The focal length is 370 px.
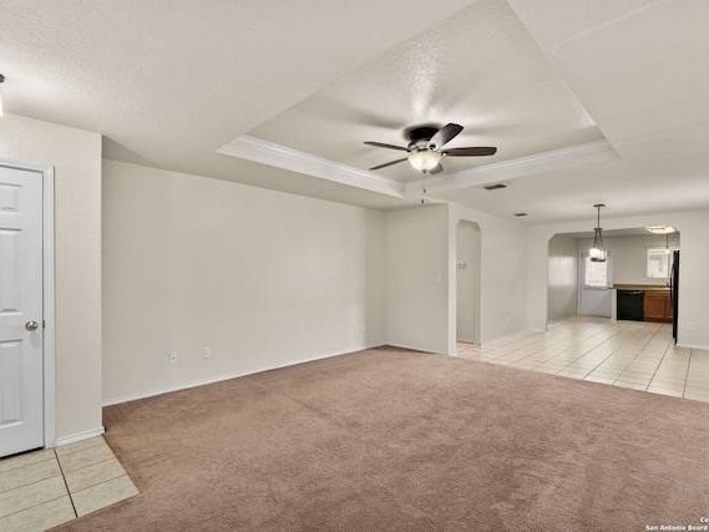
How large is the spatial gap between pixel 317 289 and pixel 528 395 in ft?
10.0

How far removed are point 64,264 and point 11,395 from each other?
99 centimetres

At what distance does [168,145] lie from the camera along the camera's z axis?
3246 millimetres

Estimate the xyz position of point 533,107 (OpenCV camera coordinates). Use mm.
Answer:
(1404, -1237, 2930)

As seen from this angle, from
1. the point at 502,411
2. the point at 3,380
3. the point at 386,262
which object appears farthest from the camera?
the point at 386,262

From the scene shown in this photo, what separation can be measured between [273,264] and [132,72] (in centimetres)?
310

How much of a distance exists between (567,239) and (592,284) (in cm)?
171

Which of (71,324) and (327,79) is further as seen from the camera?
(71,324)

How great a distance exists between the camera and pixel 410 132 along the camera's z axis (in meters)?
3.39

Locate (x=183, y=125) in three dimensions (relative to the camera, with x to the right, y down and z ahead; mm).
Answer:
(-1289, -1063, 2826)

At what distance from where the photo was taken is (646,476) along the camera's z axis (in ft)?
7.95

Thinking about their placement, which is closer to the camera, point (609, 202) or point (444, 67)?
point (444, 67)

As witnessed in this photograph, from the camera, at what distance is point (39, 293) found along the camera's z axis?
9.16ft

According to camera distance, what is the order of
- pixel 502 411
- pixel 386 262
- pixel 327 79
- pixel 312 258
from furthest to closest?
pixel 386 262 → pixel 312 258 → pixel 502 411 → pixel 327 79

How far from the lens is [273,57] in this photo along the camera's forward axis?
195cm

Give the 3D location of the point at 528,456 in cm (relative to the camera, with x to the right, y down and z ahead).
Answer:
(126, 137, 270)

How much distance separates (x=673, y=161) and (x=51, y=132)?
5.42 metres

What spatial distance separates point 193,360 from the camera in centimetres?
426

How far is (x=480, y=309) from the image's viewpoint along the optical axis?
6.70 meters

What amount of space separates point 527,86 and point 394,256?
13.5 ft

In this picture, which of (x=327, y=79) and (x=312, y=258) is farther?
(x=312, y=258)

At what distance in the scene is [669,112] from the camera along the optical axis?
2519 millimetres

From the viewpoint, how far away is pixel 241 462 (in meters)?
2.60
